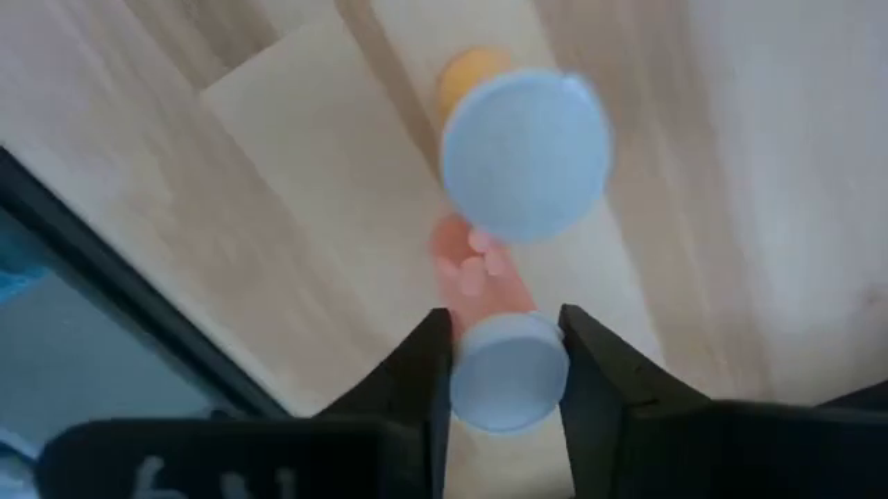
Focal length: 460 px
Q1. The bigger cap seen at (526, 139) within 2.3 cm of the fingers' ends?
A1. No.

